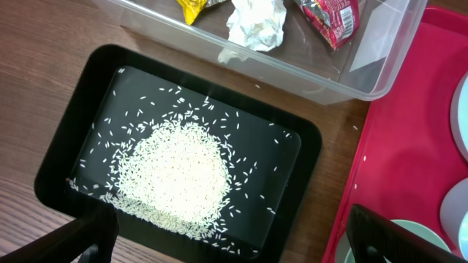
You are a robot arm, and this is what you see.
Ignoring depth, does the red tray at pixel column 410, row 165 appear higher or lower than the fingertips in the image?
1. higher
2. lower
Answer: 1
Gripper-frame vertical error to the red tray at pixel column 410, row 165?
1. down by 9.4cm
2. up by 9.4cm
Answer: 1
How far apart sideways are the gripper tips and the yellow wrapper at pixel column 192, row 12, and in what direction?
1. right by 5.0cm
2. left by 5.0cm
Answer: 2
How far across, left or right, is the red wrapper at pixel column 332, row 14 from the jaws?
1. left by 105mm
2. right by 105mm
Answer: 2
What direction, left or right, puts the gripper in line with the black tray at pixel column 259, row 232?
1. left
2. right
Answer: 2
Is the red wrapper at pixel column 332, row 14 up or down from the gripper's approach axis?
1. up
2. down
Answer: 1
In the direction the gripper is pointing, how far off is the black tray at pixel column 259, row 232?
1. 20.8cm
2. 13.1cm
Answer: 2
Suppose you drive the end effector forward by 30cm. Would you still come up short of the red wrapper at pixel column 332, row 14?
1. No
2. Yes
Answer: 1
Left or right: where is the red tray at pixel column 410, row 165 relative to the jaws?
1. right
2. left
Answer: 1
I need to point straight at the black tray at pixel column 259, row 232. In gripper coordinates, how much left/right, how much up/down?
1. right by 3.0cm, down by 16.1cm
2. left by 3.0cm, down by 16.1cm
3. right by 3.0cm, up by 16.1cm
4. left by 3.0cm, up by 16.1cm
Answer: 1
